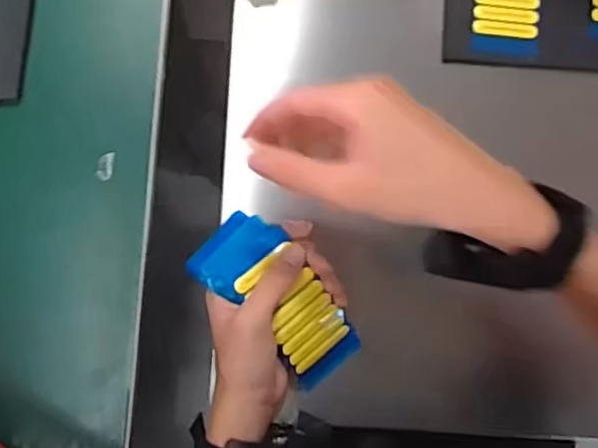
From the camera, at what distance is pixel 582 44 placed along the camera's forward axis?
1.756 ft

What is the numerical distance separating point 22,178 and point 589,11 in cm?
48.0

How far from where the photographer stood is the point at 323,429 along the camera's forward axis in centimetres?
49.9

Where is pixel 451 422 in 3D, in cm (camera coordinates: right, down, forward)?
(14.8, 19.3, 63.6)

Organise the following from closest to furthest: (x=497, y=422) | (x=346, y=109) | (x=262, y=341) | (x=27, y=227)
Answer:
(x=346, y=109) < (x=262, y=341) < (x=27, y=227) < (x=497, y=422)

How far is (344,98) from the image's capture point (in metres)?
0.34

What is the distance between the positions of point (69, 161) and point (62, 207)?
0.132 feet

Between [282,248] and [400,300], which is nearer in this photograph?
[282,248]

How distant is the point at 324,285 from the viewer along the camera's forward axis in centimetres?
47.5

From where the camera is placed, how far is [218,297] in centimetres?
46.7

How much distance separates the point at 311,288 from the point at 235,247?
6.3 centimetres

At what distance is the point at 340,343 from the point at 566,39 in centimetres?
30.5

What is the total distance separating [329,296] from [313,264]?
1.07 inches

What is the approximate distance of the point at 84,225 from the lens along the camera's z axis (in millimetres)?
568

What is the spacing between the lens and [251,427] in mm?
465

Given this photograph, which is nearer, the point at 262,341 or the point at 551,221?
the point at 551,221

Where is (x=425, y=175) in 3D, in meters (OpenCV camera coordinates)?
(0.067, -0.026, 0.347)

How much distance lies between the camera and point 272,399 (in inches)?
18.79

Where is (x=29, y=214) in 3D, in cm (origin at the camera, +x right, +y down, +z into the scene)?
(-22.3, -0.8, 52.7)

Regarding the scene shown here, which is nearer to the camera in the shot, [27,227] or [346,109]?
[346,109]

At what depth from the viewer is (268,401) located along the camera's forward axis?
0.47 m

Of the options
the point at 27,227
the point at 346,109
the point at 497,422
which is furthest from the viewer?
the point at 497,422

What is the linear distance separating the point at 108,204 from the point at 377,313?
0.936 feet
